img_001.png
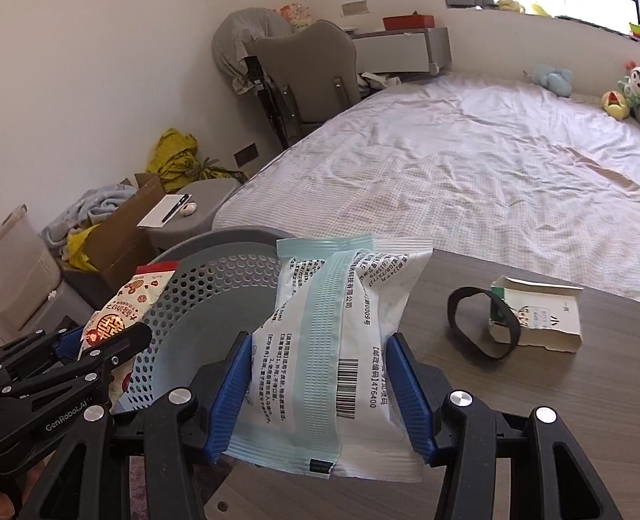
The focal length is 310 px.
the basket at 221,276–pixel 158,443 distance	35.6 centimeters
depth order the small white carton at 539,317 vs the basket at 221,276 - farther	The basket
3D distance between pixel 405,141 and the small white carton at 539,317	64.1 centimeters
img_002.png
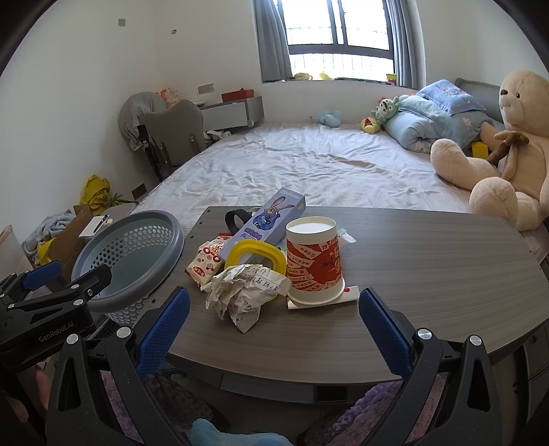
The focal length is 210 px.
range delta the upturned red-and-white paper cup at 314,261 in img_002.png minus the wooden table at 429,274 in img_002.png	-3.6 centimeters
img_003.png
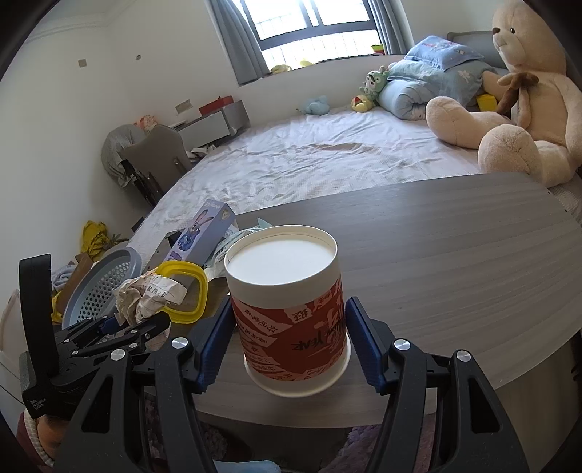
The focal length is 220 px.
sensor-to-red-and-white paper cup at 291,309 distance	8.5 centimeters
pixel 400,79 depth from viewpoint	91.2 centimeters
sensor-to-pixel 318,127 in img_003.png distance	109.5 centimeters
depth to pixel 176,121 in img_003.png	162.0 centimeters
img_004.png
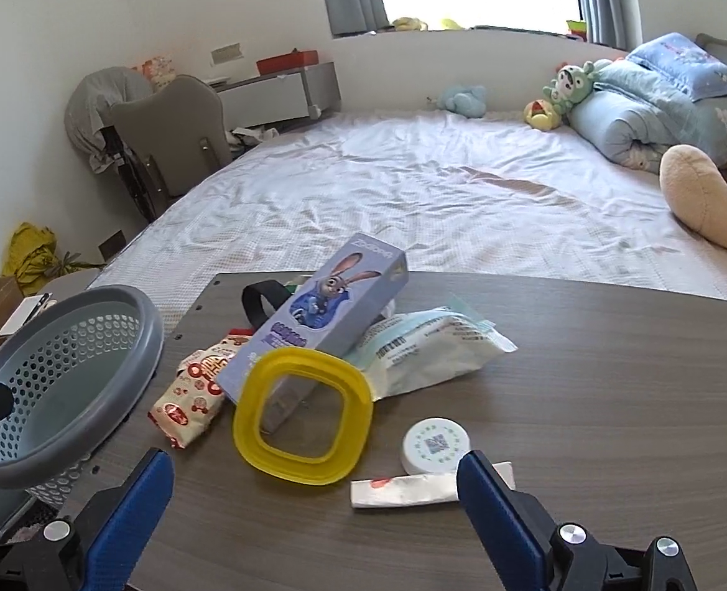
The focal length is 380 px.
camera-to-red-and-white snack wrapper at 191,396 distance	22.7 centimeters
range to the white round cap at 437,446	19.6 centimeters
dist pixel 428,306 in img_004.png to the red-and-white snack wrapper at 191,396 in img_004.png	19.6 centimeters
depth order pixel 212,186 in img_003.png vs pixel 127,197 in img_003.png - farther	Pixel 127,197 in img_003.png
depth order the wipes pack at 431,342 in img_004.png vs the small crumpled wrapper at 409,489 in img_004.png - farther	The wipes pack
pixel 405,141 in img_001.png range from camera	71.8 centimeters
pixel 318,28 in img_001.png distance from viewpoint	92.1 centimeters
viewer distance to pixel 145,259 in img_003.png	58.5 centimeters
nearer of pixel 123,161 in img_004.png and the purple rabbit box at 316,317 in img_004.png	The purple rabbit box at 316,317 in img_004.png
